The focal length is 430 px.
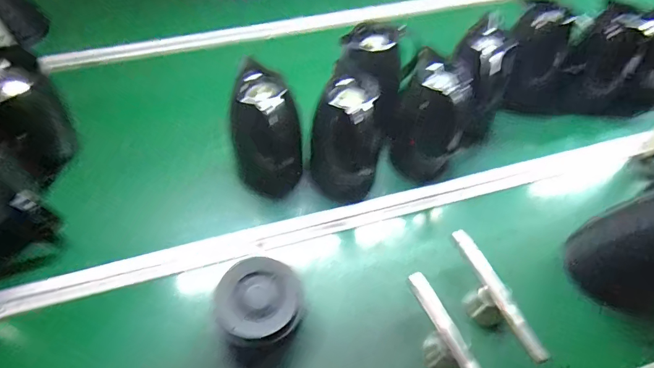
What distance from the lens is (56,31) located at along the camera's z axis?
918 mm

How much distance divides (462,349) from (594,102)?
0.61 metres

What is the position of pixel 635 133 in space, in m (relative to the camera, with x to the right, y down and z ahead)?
(0.614, -0.101, 0.849)

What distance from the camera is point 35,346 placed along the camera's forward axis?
1.970 feet

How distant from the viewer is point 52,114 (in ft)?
2.44

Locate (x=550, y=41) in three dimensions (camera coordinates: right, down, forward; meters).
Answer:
(0.413, -0.263, 0.790)

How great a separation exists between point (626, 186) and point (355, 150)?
55.7 cm

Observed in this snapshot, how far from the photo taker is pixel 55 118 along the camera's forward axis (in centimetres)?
75.6

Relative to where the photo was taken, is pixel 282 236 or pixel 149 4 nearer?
pixel 282 236

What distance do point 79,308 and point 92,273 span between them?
0.05m

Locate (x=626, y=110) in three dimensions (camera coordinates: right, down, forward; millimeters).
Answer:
(618, -151, 881)

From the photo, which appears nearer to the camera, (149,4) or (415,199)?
(415,199)

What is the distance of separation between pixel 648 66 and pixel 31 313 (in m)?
1.13

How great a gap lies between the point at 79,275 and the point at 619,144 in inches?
39.17

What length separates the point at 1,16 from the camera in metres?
0.88

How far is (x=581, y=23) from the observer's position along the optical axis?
76.5 centimetres

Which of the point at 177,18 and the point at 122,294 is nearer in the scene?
the point at 122,294

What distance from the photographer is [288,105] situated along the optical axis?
0.63 m

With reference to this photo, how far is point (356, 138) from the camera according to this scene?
2.040 ft

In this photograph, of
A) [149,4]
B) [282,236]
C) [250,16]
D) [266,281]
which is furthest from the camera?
[250,16]

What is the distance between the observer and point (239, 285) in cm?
58.9

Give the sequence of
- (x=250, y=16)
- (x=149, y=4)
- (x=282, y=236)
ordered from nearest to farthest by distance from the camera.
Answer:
1. (x=282, y=236)
2. (x=149, y=4)
3. (x=250, y=16)

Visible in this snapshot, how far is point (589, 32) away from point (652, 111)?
25.5cm
